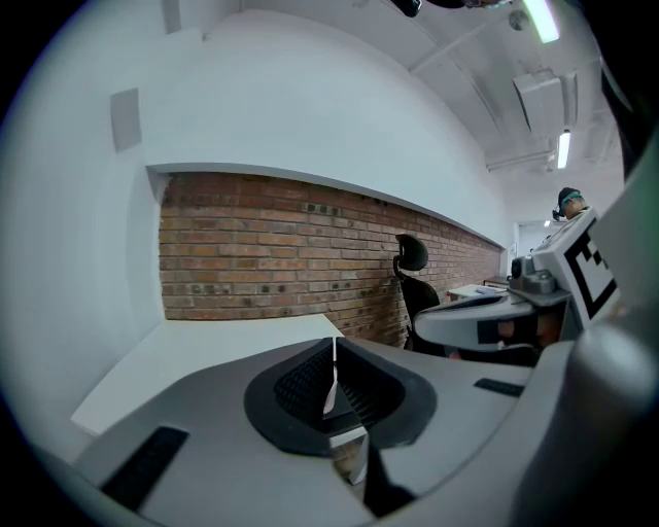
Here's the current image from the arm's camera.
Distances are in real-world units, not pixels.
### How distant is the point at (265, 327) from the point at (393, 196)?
Roughly 95.2cm.

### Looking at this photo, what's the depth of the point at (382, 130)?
Roughly 76.8cm.

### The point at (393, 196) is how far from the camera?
Roughly 82.3cm.

